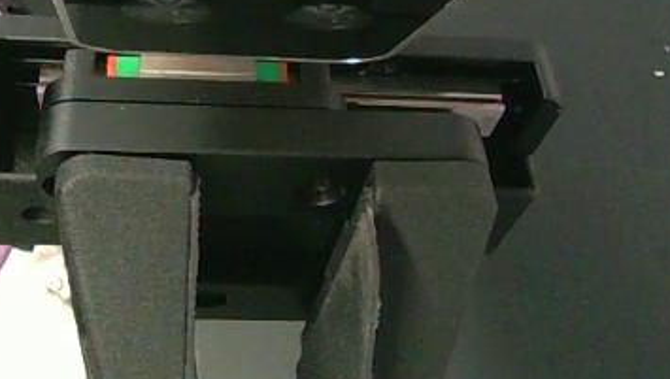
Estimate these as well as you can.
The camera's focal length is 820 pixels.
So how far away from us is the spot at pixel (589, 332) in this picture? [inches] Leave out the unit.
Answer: 18.7
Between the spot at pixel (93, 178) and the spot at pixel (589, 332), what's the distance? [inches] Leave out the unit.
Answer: 15.9
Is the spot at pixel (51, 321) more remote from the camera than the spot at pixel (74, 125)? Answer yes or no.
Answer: yes
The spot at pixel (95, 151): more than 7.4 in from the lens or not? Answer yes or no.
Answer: no
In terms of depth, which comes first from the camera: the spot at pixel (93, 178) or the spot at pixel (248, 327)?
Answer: spot at pixel (93, 178)
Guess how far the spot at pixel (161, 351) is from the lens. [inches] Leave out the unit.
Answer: 4.9
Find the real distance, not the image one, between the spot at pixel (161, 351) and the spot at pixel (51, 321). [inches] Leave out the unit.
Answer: 13.8
